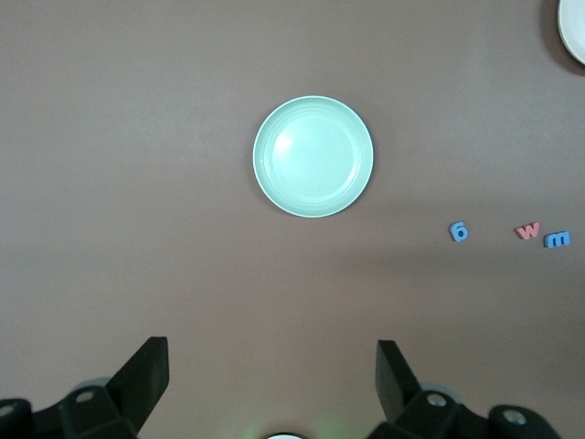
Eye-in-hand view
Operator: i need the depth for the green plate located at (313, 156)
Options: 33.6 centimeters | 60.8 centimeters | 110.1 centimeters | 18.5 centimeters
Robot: 60.8 centimeters
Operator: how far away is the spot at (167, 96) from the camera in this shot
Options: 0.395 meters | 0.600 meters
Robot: 0.600 meters
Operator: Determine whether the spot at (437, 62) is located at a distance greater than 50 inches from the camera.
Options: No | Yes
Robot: No
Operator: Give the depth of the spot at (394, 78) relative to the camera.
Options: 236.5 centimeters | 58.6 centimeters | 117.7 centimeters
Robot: 58.6 centimeters
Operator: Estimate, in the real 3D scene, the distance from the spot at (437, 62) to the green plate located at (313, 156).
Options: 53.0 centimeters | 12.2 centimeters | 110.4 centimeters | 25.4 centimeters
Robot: 25.4 centimeters
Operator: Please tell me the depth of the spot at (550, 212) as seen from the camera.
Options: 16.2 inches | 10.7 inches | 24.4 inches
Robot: 24.4 inches
